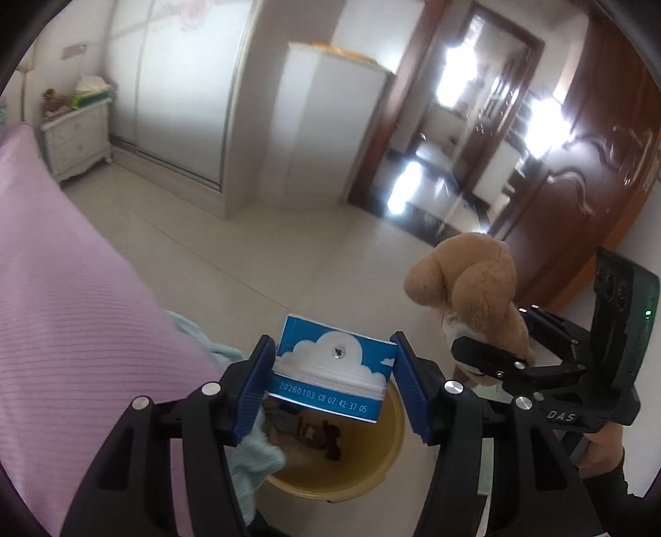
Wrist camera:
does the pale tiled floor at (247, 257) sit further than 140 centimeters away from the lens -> no
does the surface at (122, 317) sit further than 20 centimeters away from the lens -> no
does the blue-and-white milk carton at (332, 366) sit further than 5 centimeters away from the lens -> yes
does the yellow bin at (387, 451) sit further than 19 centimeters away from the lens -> yes
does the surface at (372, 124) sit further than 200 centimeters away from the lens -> no
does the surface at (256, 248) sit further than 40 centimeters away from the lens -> yes
